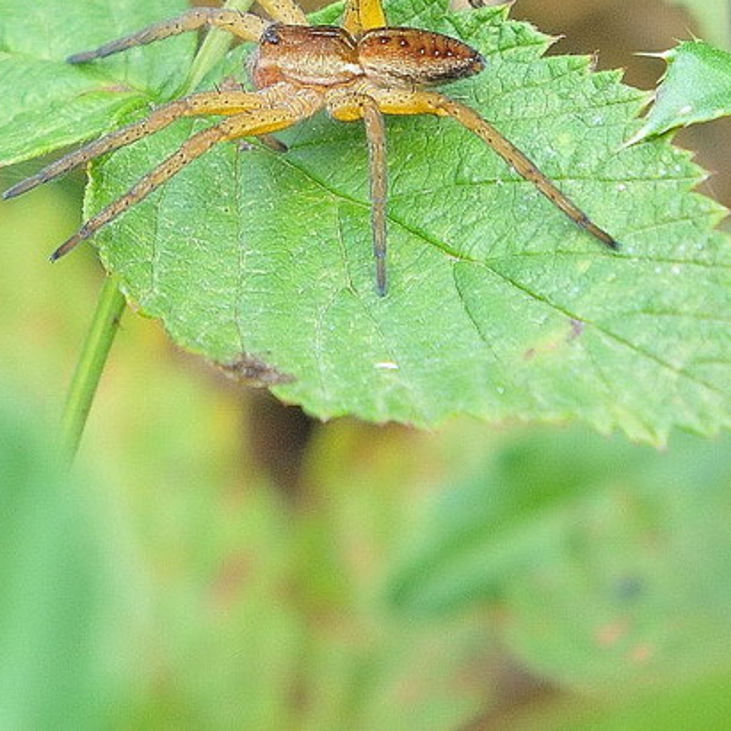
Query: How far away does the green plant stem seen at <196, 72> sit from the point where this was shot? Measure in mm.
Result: The green plant stem seen at <196, 72> appears at a camera distance of 144 millimetres.
